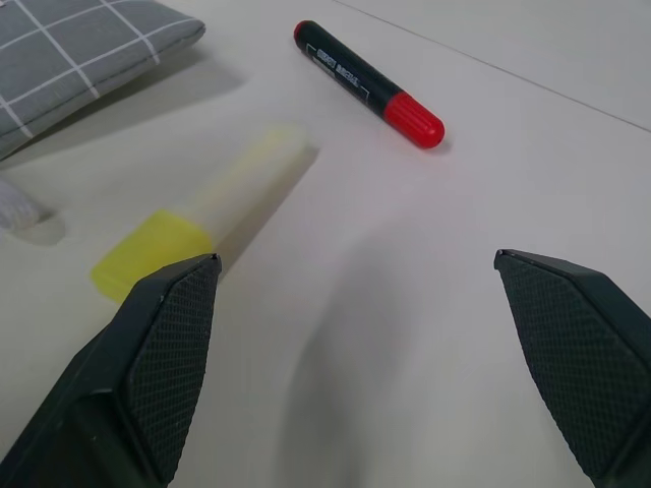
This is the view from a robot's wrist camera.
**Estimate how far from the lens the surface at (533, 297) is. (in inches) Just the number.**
3.3

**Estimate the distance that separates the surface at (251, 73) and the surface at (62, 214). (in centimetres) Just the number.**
13.3

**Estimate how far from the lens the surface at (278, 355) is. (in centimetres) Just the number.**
13.7

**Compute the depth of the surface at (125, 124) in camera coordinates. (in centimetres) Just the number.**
20.2

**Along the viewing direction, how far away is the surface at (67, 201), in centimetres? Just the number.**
17.1

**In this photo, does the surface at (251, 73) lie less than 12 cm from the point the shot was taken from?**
no

